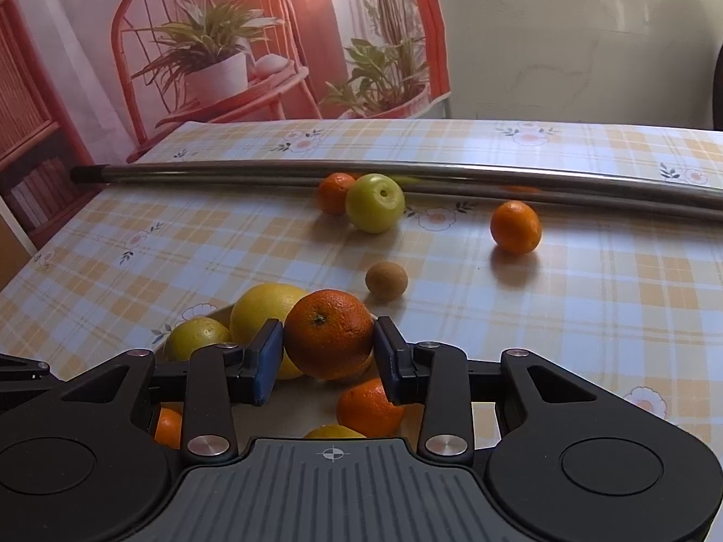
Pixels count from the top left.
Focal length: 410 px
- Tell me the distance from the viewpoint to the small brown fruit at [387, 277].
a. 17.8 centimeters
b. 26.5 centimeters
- b
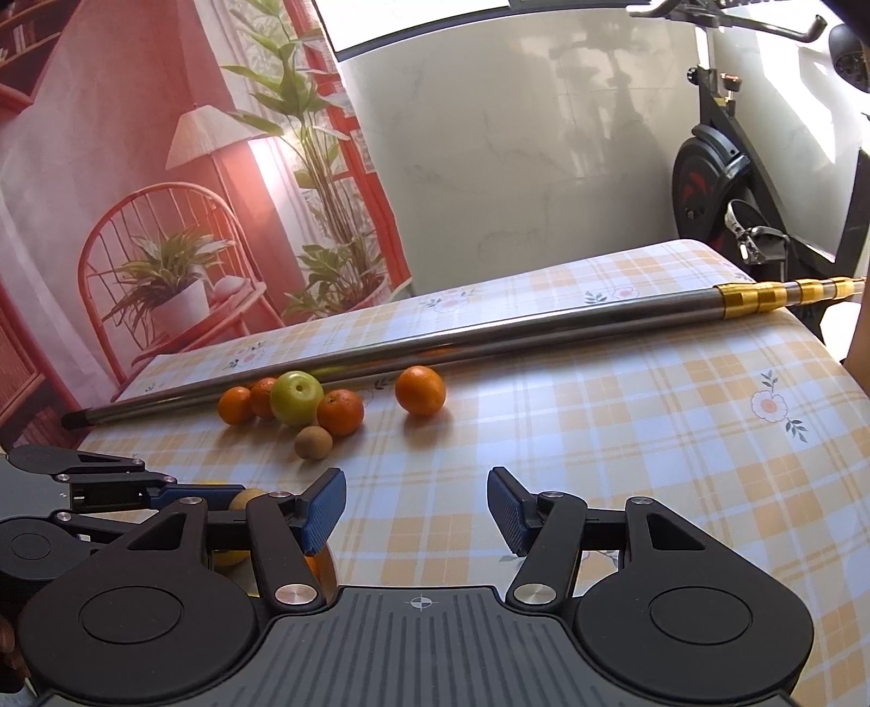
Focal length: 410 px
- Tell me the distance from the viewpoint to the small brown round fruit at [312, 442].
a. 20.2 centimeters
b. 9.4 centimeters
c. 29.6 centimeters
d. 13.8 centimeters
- c
